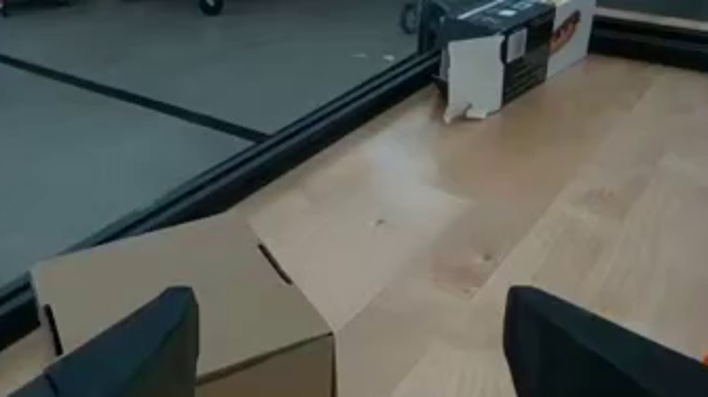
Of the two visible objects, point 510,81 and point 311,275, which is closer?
point 311,275

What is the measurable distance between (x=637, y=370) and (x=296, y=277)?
1.027 feet

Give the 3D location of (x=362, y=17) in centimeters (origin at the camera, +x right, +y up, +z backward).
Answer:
(3.5, 89.0, -339.0)

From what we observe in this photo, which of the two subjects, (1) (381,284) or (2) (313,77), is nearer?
(1) (381,284)

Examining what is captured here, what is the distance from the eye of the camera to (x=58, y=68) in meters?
2.735

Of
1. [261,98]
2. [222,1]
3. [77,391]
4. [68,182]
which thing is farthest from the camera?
[222,1]

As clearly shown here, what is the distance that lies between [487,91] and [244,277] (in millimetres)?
338

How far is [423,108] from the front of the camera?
1.955 ft

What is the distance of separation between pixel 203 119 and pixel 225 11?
1.365m

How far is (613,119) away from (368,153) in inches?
8.40

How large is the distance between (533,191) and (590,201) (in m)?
0.037

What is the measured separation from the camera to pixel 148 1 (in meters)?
3.657

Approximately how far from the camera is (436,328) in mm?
350

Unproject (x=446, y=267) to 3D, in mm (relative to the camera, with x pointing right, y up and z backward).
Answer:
(52, -39, -396)

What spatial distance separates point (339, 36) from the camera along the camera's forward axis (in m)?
3.123

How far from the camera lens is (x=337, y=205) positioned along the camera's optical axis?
0.455 m

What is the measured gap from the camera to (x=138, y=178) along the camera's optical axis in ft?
6.442

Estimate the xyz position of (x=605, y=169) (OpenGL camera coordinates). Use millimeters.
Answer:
(178, 20, -503)

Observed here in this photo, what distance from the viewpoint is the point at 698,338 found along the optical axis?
349 mm

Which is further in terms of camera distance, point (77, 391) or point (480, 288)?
point (480, 288)

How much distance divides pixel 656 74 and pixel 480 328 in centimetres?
43.2

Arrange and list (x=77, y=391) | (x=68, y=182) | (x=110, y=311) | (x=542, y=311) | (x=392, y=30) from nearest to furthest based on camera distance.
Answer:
1. (x=77, y=391)
2. (x=542, y=311)
3. (x=110, y=311)
4. (x=68, y=182)
5. (x=392, y=30)

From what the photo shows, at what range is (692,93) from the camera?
0.630 m
